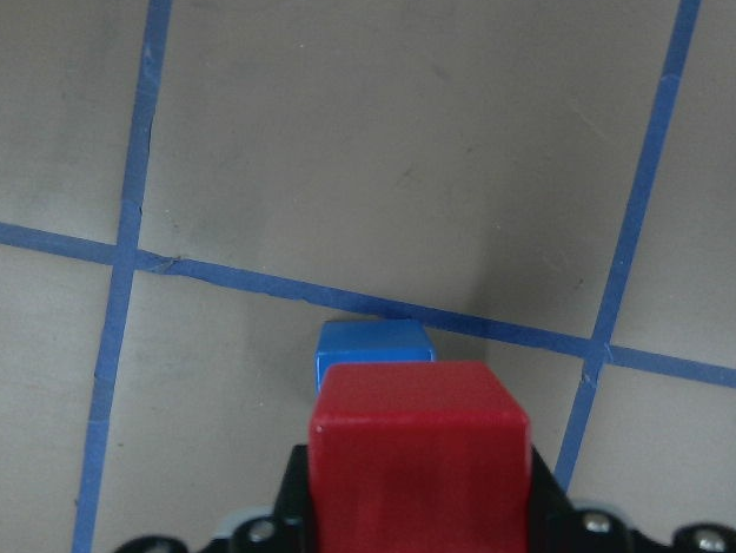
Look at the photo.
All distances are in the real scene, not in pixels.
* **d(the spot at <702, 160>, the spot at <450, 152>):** 12 centimetres
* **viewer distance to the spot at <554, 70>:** 26 centimetres
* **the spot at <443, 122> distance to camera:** 26 centimetres
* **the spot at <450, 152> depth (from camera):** 26 centimetres
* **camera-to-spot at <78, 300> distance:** 26 centimetres
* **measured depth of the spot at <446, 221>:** 26 centimetres
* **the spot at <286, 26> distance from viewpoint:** 25 centimetres
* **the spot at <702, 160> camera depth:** 26 centimetres
